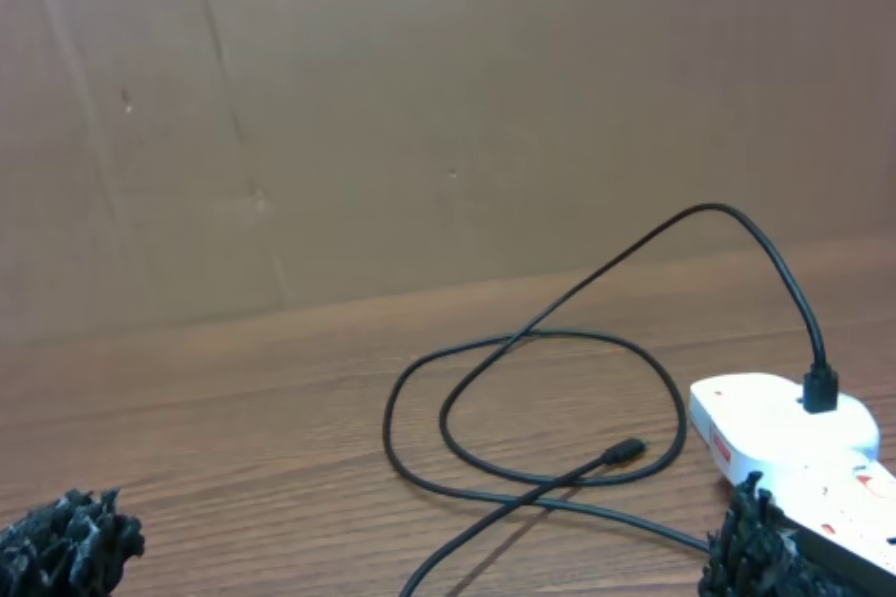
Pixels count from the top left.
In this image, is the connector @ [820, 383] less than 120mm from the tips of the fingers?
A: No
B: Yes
A
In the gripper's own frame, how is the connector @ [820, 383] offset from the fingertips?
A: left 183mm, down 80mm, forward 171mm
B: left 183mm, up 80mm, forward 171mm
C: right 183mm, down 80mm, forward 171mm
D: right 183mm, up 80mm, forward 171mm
C
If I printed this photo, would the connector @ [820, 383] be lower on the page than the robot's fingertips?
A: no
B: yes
A
